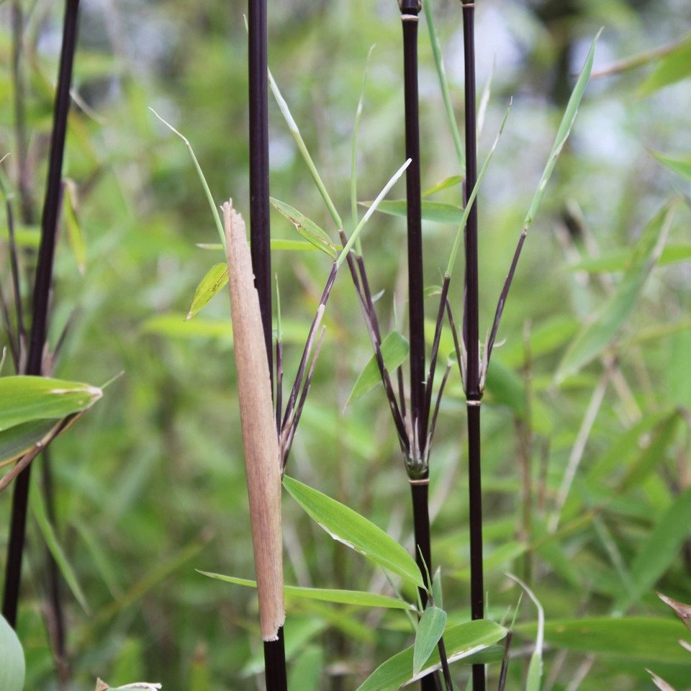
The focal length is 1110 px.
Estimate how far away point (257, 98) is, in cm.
42.8
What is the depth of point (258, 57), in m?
0.428
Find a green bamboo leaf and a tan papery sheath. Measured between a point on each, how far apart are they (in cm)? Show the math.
Green bamboo leaf: pixel (324, 594), depth: about 46.0 cm
Tan papery sheath: pixel (255, 425), depth: about 40.6 cm
Difference across the image: about 7.8 cm
Depth difference = 46.0 - 40.6 = 5.4 cm
Total distance = sqrt(difference across the image^2 + depth difference^2) = sqrt(7.8^2 + 5.4^2) = 9.5 cm
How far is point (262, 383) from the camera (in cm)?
40.7
